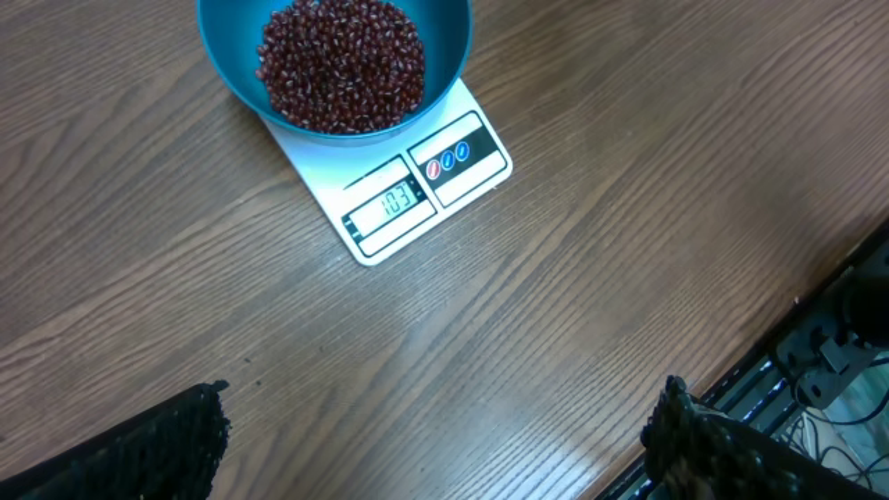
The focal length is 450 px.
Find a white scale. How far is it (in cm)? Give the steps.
Pixel: (391, 186)
Edge pixels: (316, 198), (471, 95)
Size in pixels = √((471 - 316)² + (198 - 95)²) = 186 px
Physical size ≈ 15.2 cm
Depth = focal length · physical size / size in pixels = 450 · 15.2 / 186 = 36.8 cm
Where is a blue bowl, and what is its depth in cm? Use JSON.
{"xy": [232, 20], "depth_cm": 29.7}
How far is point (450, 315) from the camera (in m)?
0.371
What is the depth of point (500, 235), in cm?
38.6
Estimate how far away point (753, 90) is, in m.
0.449
